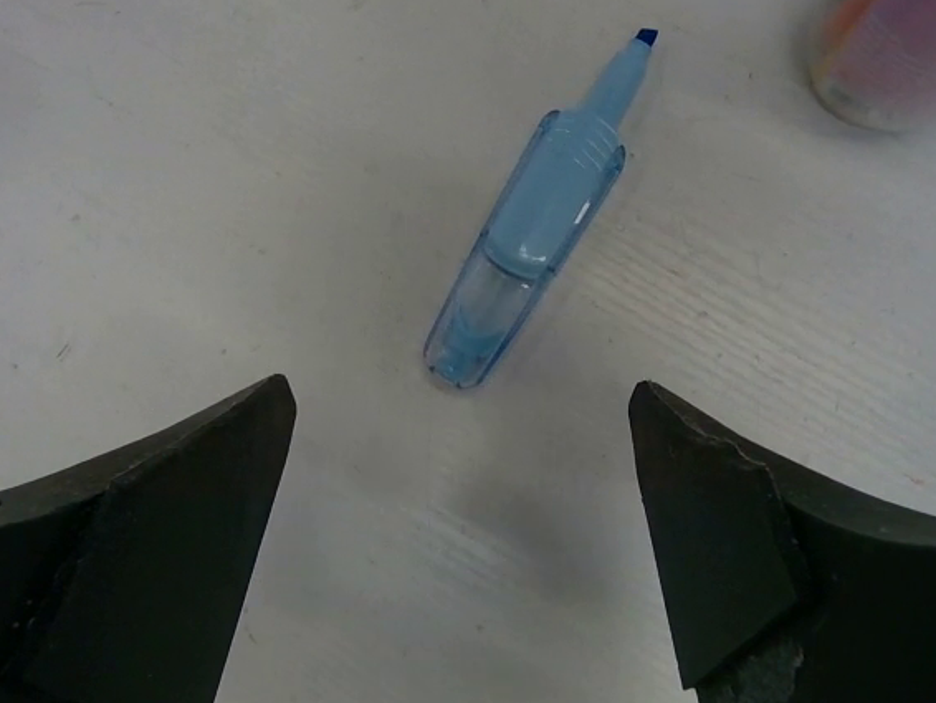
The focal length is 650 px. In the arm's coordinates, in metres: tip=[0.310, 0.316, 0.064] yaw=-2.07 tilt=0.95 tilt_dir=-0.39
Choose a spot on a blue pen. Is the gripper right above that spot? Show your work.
Blue pen: pixel (528, 242)
Where the gripper would land: (488, 389)
Offset right in the picture ~ 0.014 m
Offset up in the picture ~ 0.042 m
Picture right, in the arm's axes = (cos(yaw), sin(yaw)) = (cos(-2.07), sin(-2.07)) = (-0.479, -0.878)
Picture up, in the arm's axes = (-sin(yaw), cos(yaw)) = (0.878, -0.479)
Move = offset right * picture right + offset up * picture up = 0.014 * (-0.479, -0.878) + 0.042 * (0.878, -0.479) = (0.030, -0.032) m
Goal = tip + move = (0.310, 0.316) + (0.030, -0.032) = (0.340, 0.284) m
Length of the move = sqrt(0.030**2 + (-0.032)**2) = 0.044 m
Lined up (within 0.02 m)? 0.044 >= 0.02, so no
